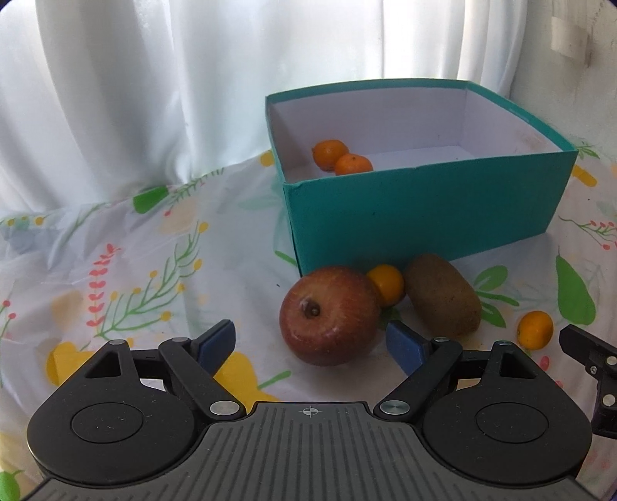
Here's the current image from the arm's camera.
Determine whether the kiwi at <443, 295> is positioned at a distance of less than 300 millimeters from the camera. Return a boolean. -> true
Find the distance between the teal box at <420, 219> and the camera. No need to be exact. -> Somewhere near 190 millimeters.
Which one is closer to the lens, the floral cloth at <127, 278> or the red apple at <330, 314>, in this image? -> Looks like the red apple.
